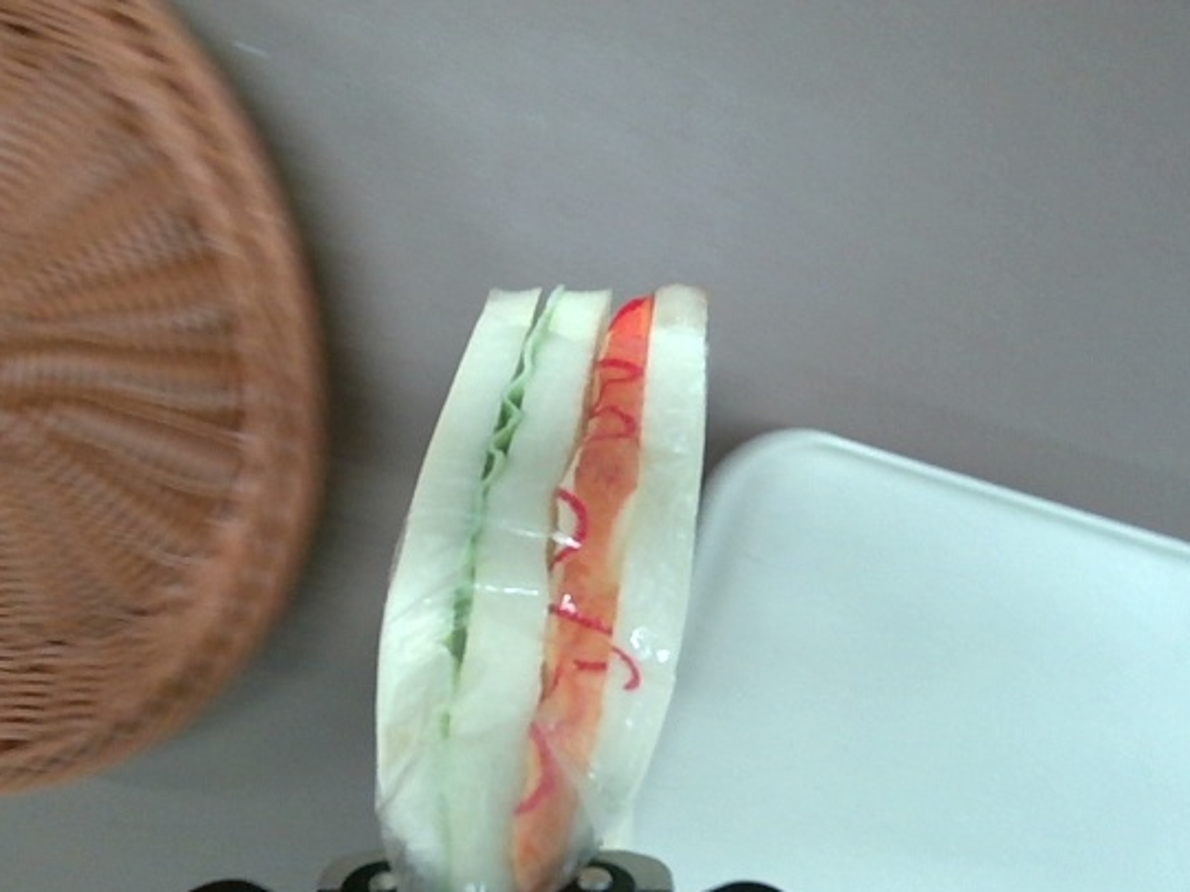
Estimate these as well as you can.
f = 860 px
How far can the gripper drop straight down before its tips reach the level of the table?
The tips are 0.159 meters up.

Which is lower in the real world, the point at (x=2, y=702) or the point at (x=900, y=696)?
The point at (x=900, y=696) is lower.

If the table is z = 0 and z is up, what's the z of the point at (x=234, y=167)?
It's 0.059 meters up.

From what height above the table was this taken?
It's 0.301 meters up.

